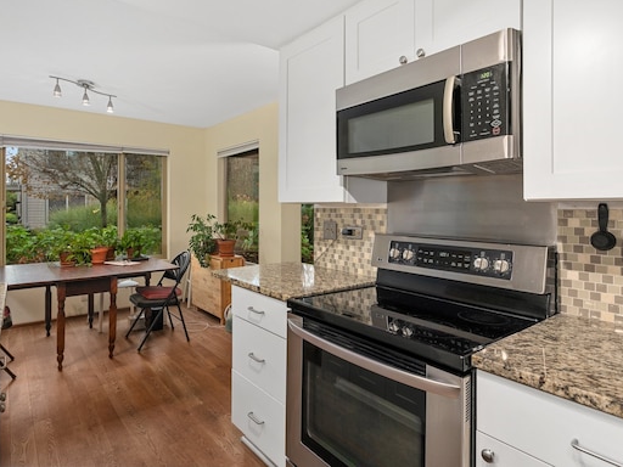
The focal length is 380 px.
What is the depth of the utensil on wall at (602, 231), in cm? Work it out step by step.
Endpoints: (598, 204), (609, 250)
True size ≈ 15.3 cm
Size in pixels = √((609 - 598)² + (250 - 204)²) = 47 px
Distance from the camera = focal length × true size / size in pixels = 380 × 15.3 / 47 = 123.7 cm
